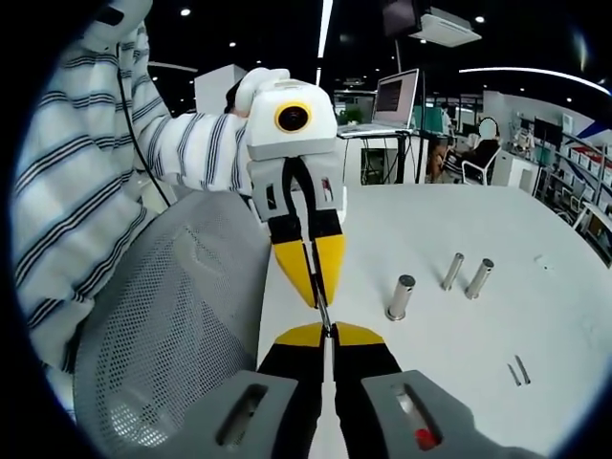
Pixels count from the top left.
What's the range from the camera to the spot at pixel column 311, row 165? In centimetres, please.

16.9 centimetres.

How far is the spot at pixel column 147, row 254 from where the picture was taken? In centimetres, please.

16.8 centimetres.

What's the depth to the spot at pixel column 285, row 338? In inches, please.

3.4 inches.

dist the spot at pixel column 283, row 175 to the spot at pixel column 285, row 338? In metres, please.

0.129 metres.

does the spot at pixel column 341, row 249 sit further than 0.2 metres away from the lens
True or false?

False.

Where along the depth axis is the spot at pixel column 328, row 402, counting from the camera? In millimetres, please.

151 millimetres.

